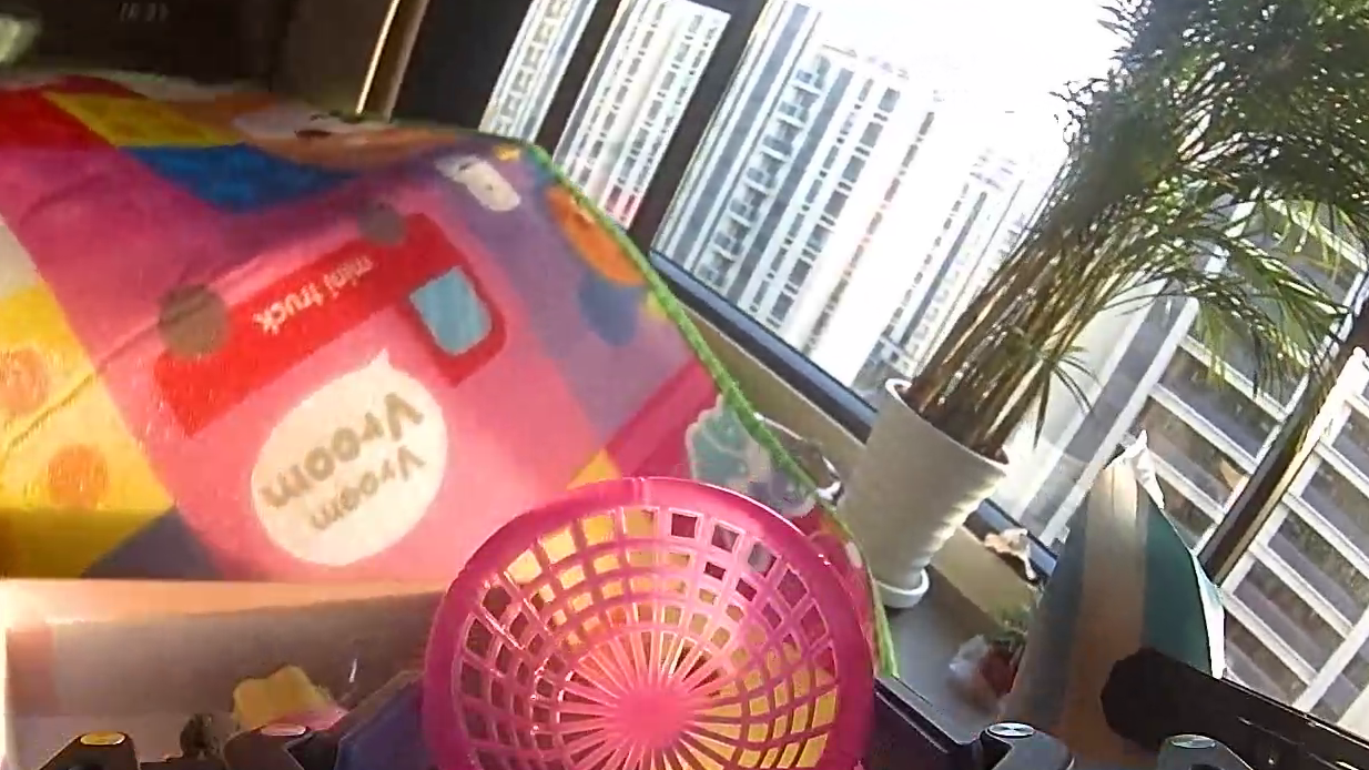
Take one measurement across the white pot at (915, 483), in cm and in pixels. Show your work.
True span ≈ 25.3 cm
Edge pixels: (856, 466), (953, 532)
Span in the image = √((953 − 856)² + (532 − 466)²) = 117 px
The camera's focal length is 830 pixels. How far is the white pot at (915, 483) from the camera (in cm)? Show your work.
Distance = focal length × true span ÷ span in the image = 830 × 25.3 ÷ 117 = 179.5 cm
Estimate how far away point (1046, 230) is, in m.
1.525
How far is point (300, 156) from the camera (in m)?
0.409
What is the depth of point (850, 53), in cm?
221.0
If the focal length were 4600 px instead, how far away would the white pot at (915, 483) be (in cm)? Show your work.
Distance = focal length × true span ÷ span in the image = 4600 × 25.3 ÷ 117 = 994.7 cm
